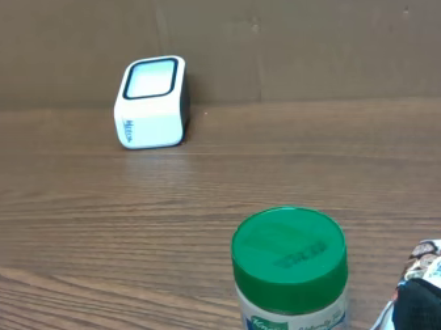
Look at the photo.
Q1. Forward distance along the gripper's axis, fingertips to the green-lidded jar at (290, 292)?
1. 27 centimeters
2. 16 centimeters
3. 10 centimeters
A1. 3

Q2. Am I to the right of the green-lidded jar at (290, 292), meaning I should slide left?
1. Yes
2. No
A2. 2

